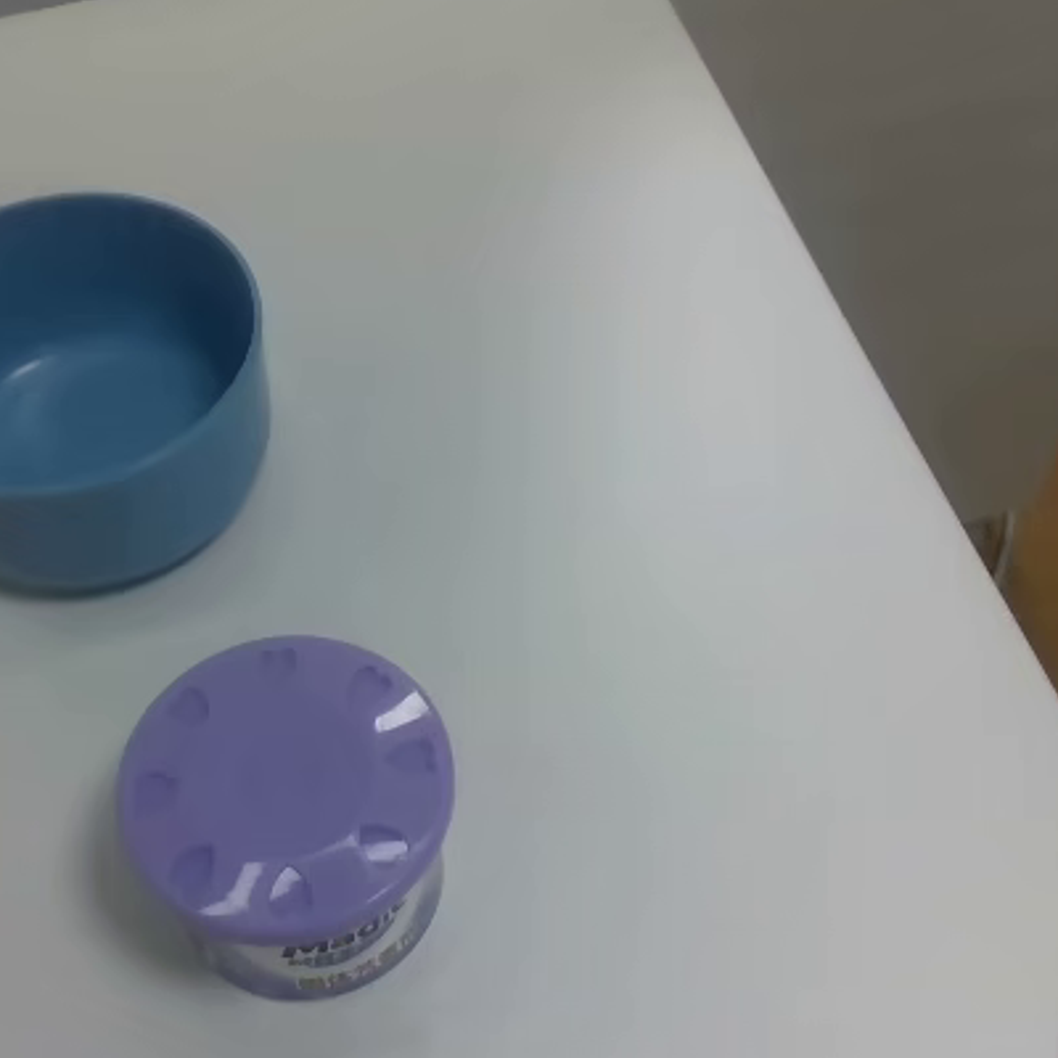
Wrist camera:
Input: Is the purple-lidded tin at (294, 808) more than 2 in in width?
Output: Yes.
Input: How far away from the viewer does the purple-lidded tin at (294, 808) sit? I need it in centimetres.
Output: 35.5 cm.
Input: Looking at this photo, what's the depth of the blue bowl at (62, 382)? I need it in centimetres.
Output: 49.7 cm.
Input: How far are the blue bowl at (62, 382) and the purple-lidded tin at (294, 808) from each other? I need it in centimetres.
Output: 19.9 cm.
